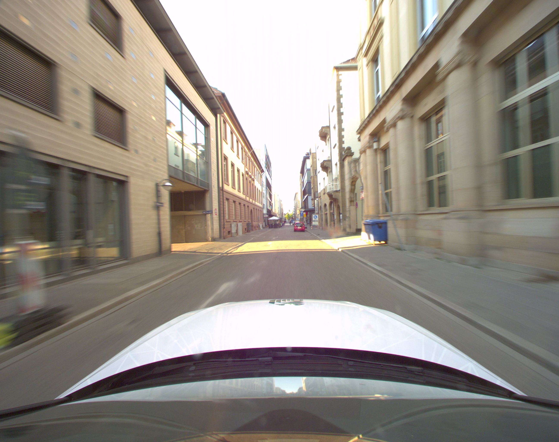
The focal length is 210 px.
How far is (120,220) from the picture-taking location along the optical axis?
814 cm

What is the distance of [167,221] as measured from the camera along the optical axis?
35.4 feet

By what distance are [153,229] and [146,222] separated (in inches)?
22.0

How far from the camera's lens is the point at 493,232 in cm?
545

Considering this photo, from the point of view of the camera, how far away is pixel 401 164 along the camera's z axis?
9131mm

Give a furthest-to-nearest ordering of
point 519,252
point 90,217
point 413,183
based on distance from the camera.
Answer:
point 413,183, point 90,217, point 519,252

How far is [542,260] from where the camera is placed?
4414 millimetres

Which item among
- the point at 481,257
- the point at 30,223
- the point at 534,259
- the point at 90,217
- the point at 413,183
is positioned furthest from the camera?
the point at 413,183

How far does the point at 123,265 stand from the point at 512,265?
464 inches

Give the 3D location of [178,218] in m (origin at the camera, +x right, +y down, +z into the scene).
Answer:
(-8.66, -0.12, 17.33)

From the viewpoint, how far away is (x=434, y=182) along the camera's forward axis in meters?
8.16

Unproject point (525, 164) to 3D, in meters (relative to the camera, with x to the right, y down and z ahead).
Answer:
(5.81, -1.31, 5.01)

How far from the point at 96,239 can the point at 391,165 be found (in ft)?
39.9

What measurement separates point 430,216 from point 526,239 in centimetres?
339

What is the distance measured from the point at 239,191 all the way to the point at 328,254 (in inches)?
761

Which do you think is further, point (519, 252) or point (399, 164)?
point (399, 164)

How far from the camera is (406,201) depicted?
29.7 feet

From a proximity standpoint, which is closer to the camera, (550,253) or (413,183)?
(550,253)

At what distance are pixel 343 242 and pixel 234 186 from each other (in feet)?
52.0

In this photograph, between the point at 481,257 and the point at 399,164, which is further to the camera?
the point at 399,164

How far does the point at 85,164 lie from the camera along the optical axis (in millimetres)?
6511

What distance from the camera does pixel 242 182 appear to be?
2883 centimetres

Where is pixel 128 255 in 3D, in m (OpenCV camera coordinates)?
(-6.04, 1.37, 8.18)
